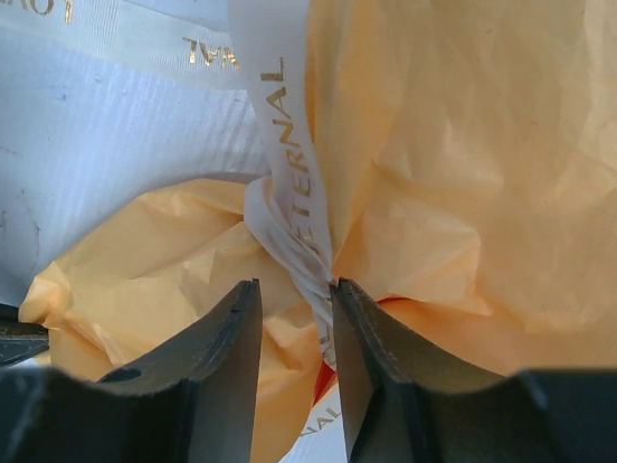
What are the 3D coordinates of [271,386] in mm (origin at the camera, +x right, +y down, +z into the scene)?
(-14, 59, 165)

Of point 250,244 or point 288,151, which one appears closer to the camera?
point 288,151

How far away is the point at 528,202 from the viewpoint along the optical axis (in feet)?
0.565

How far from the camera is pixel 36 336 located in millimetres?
197

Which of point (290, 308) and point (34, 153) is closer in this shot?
point (290, 308)

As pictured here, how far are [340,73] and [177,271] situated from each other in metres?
0.100

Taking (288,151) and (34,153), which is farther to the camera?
(34,153)

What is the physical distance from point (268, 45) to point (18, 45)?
10.8 centimetres

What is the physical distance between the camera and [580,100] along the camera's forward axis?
0.166 m

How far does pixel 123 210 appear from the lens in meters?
0.188

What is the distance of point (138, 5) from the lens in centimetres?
17.4

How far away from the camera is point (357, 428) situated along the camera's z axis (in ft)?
0.268

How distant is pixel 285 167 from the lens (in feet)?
0.478

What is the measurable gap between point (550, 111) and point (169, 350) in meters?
0.161

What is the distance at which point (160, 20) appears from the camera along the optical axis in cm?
17.6

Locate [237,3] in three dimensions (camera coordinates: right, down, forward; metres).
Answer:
(-0.027, -0.086, 0.165)

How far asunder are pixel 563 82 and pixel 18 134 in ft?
0.744
